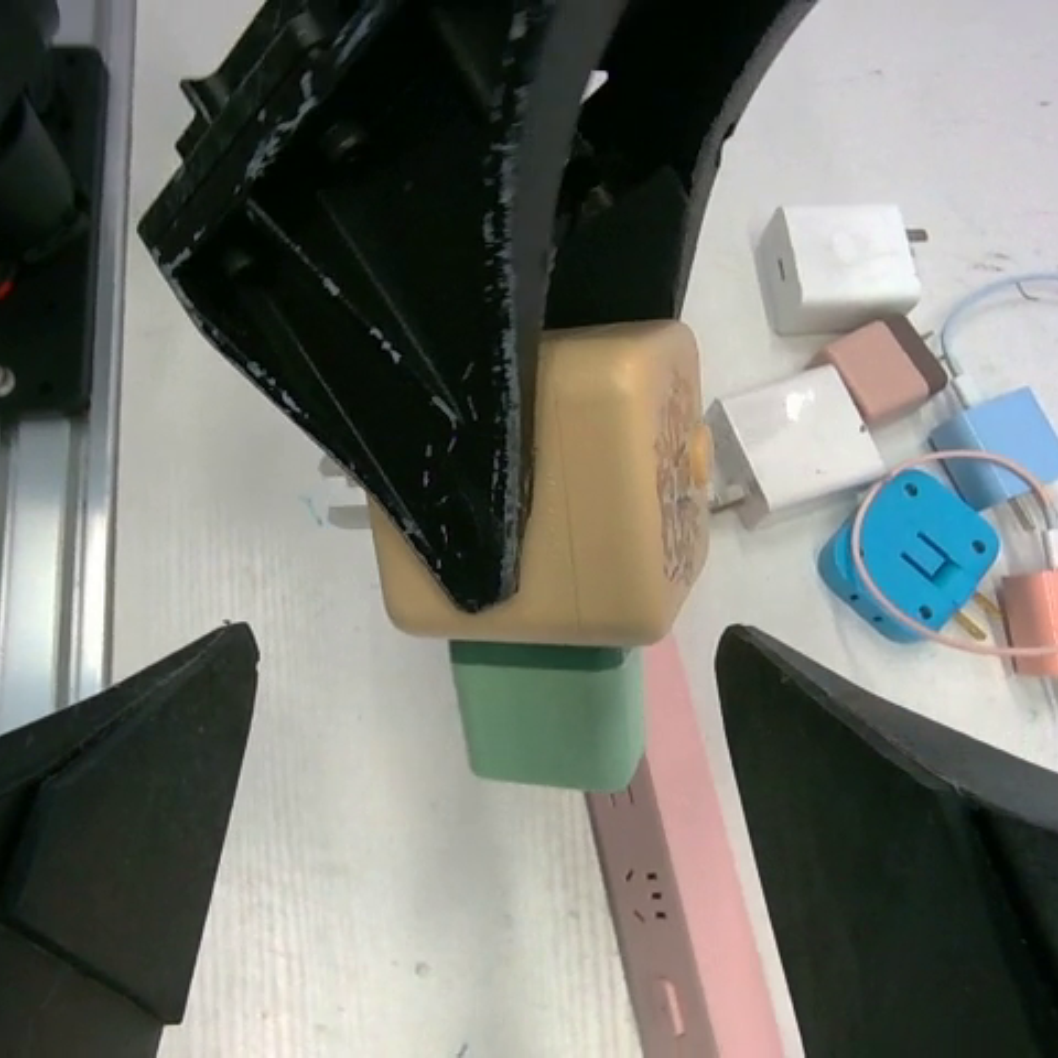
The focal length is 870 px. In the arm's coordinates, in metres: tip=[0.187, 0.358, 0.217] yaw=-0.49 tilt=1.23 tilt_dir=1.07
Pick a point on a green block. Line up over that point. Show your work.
Green block: at (552, 715)
Going straight down, the gripper lands at: (477, 699)
Gap right in the image ≈ 0.017 m
Gap up in the image ≈ -0.004 m
Image right, in the arm's axes = (cos(yaw), sin(yaw)) = (cos(-0.49), sin(-0.49)) = (0.882, -0.471)
Image up, in the arm's axes = (-sin(yaw), cos(yaw)) = (0.471, 0.882)
Move = gap right × image right + gap up × image up = 0.017 × (0.882, -0.471) + (-0.004) × (0.471, 0.882) = (0.013, -0.012) m
Target = tip + move = (0.187, 0.358) + (0.013, -0.012) = (0.200, 0.346) m
Distance to move = √(0.013² + (-0.012)²) = 0.018 m
Lined up before the move (within 0.02 m)? 0.018 < 0.02, so yes
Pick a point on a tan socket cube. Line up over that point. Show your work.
Tan socket cube: at (620, 501)
Going straight down, the gripper lands at: (477, 699)
Gap right in the image ≈ 0.023 m
Gap up in the image ≈ 0.023 m
Image right, in the arm's axes = (cos(yaw), sin(yaw)) = (cos(-0.49), sin(-0.49)) = (0.882, -0.471)
Image up, in the arm's axes = (-sin(yaw), cos(yaw)) = (0.471, 0.882)
Move = gap right × image right + gap up × image up = 0.023 × (0.882, -0.471) + 0.023 × (0.471, 0.882) = (0.031, 0.009) m
Target = tip + move = (0.187, 0.358) + (0.031, 0.009) = (0.218, 0.367) m
Distance to move = √(0.031² + 0.009²) = 0.032 m
Lined up before the move (within 0.02 m)? 0.032 ≥ 0.02, so no
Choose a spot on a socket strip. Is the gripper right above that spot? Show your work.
Socket strip: at (693, 968)
Going straight down, the gripper lands at: (477, 699)
Gap right in the image ≈ 0.074 m
Gap up in the image ≈ -0.067 m
Image right, in the arm's axes = (cos(yaw), sin(yaw)) = (cos(-0.49), sin(-0.49)) = (0.882, -0.471)
Image up, in the arm's axes = (-sin(yaw), cos(yaw)) = (0.471, 0.882)
Move = gap right × image right + gap up × image up = 0.074 × (0.882, -0.471) + (-0.067) × (0.471, 0.882) = (0.034, -0.094) m
Target = tip + move = (0.187, 0.358) + (0.034, -0.094) = (0.221, 0.264) m
Distance to move = √(0.034² + (-0.094)²) = 0.100 m
Lined up (within 0.02 m)? 0.100 ≥ 0.02, so no
